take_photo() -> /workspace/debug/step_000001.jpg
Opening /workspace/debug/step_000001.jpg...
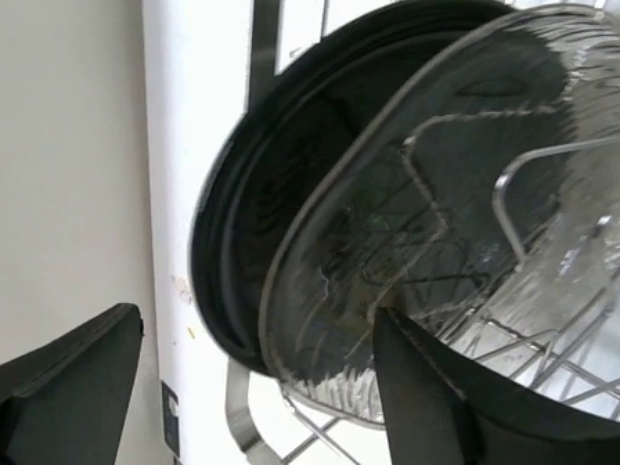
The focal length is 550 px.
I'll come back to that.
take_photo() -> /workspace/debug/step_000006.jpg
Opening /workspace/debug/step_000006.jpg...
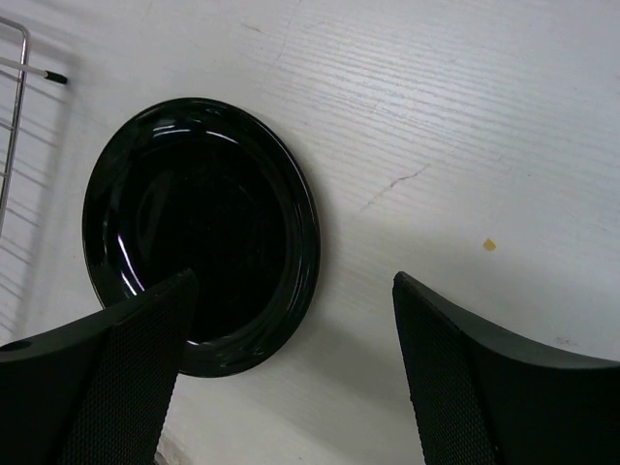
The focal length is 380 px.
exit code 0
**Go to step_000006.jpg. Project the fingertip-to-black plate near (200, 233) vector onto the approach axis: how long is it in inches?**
About 2.3 in along the axis.

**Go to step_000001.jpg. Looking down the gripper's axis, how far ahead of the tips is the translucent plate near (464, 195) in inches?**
2.0 in or so.

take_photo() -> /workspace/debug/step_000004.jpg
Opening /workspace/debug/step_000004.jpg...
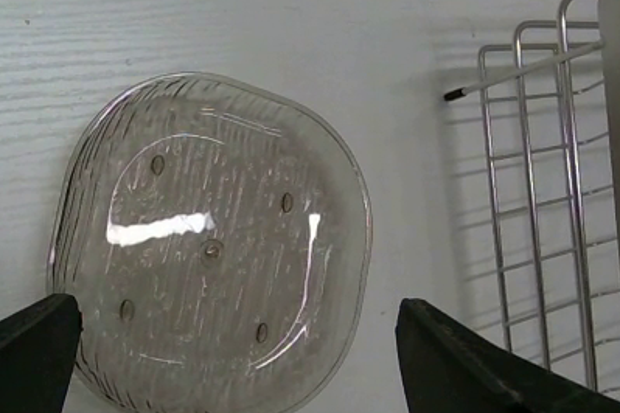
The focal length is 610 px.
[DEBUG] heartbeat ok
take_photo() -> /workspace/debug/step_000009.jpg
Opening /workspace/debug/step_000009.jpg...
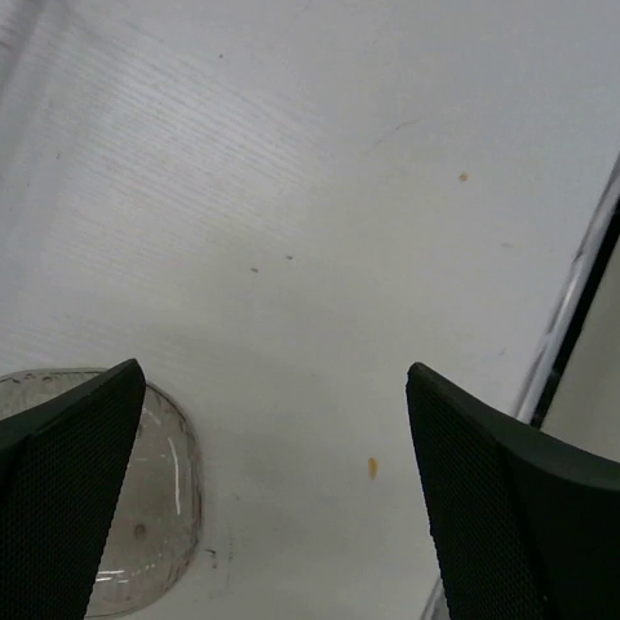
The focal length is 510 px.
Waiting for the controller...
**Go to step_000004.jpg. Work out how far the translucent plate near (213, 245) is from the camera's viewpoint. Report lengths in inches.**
That's 10.7 in.

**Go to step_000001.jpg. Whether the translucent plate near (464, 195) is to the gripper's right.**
yes

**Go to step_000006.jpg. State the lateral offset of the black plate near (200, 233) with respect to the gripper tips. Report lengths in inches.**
Around 2.2 in to the left.

